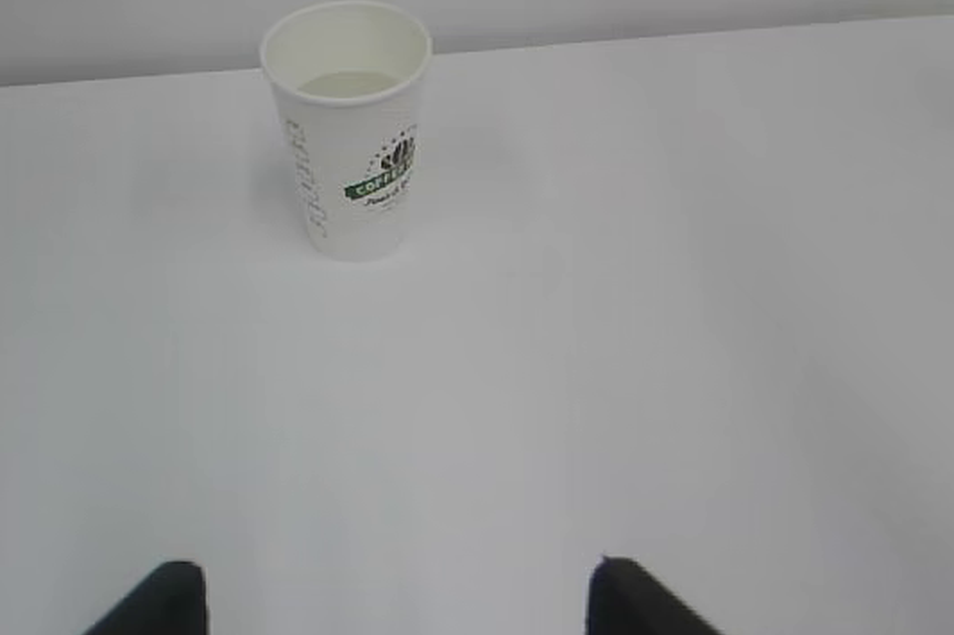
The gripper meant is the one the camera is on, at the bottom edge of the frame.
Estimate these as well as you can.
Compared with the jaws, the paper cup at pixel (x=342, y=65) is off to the left.
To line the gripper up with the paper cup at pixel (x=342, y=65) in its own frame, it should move 2.6 cm to the left and 6.8 cm up.
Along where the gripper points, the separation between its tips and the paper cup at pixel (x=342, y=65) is 41.7 cm.
